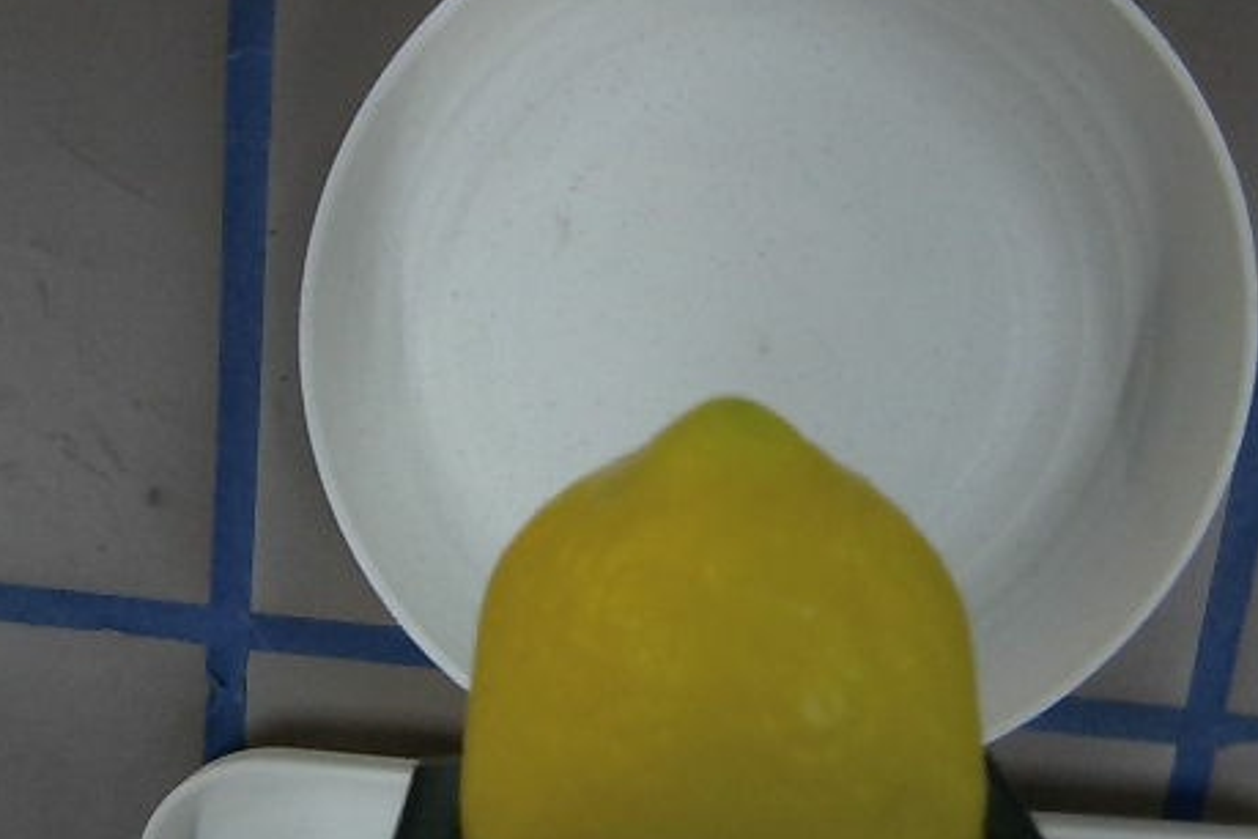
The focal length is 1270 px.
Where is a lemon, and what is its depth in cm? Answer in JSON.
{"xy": [724, 774], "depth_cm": 11.8}
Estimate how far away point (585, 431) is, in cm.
29.0
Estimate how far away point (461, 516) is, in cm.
28.9
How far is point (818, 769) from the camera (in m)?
0.119
